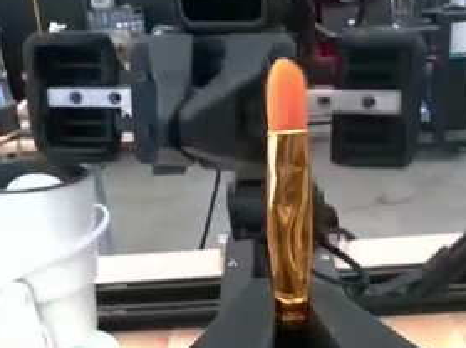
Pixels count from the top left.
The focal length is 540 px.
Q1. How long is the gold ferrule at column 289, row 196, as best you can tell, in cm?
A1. Based on the photo, the length of the gold ferrule at column 289, row 196 is estimated at 3.4 cm.

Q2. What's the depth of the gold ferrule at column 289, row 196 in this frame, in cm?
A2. The camera depth at the gold ferrule at column 289, row 196 is 9.9 cm.

